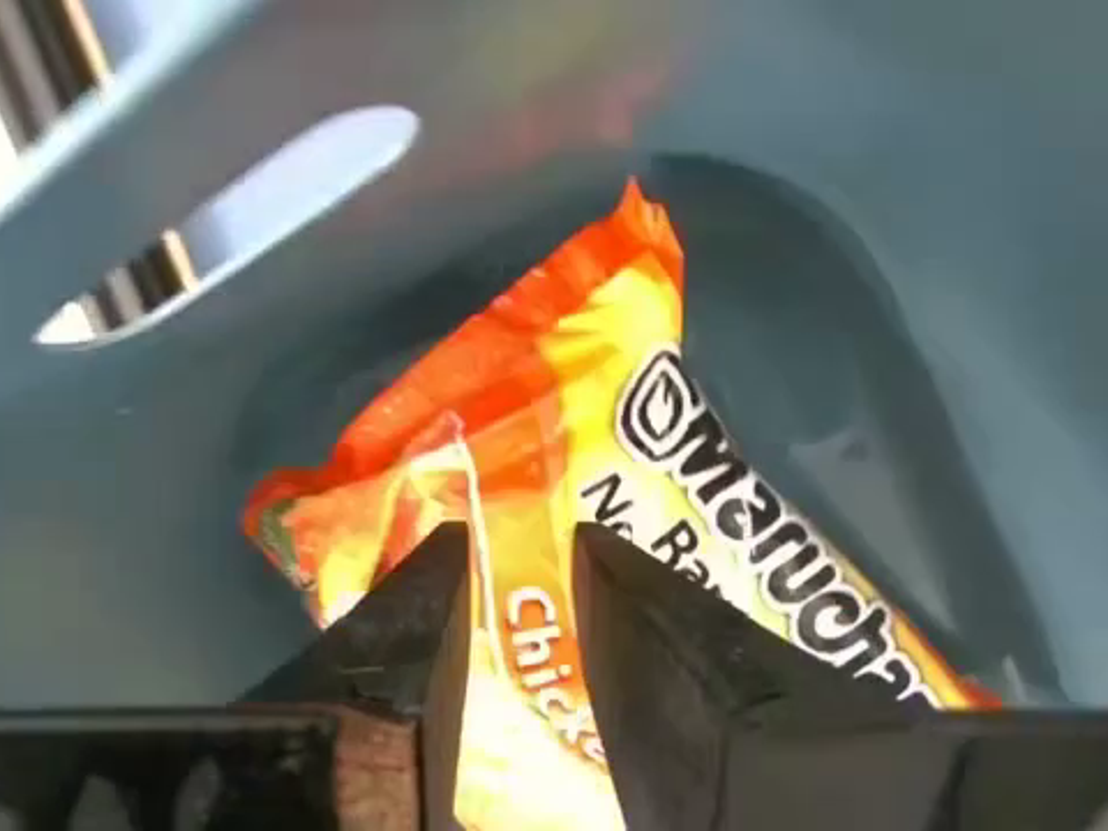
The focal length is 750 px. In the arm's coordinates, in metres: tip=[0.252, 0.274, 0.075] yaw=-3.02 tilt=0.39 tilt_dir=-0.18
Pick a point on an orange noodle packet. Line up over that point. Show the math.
Orange noodle packet: at (543, 430)
Going straight down, the gripper lands at: (568, 494)
Gap right in the picture: about -0.006 m
Gap up in the picture: about 0.012 m
Picture right, in the arm's axes = (cos(yaw), sin(yaw)) = (cos(-3.02), sin(-3.02)) = (-0.993, -0.121)
Picture up, in the arm's axes = (-sin(yaw), cos(yaw)) = (0.121, -0.993)
Move = gap right * picture right + gap up * picture up = -0.006 * (-0.993, -0.121) + 0.012 * (0.121, -0.993) = (0.007, -0.011) m
New position = tip + move = (0.252, 0.274) + (0.007, -0.011) = (0.259, 0.263) m
Length of the move = sqrt(0.007^2 + (-0.011)^2) = 0.013 m
Lined up already (within 0.02 m)? 0.013 < 0.02, so yes
